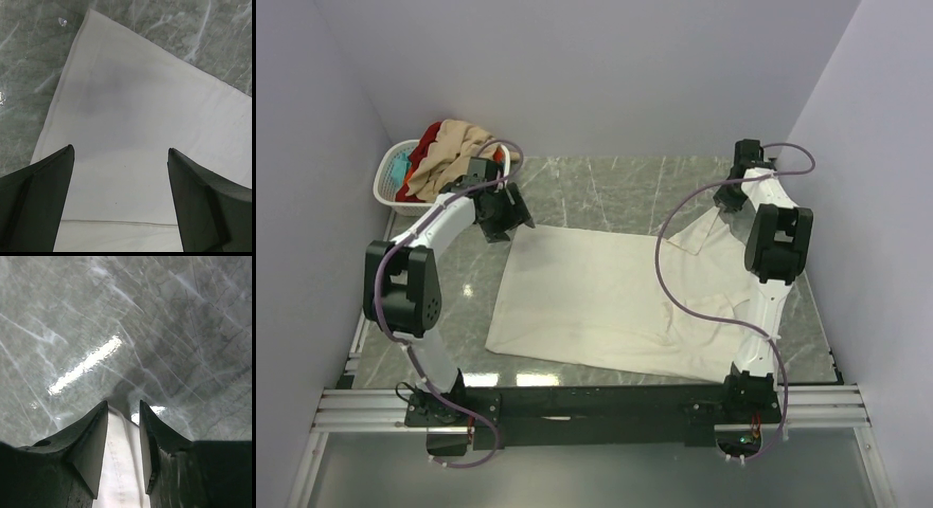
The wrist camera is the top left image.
To center on the cream t-shirt at (160, 115), the arm must translate right.
The forward distance from the fingertips along the gripper's pointing direction to the cream t-shirt at (160, 115) is 96 millimetres.
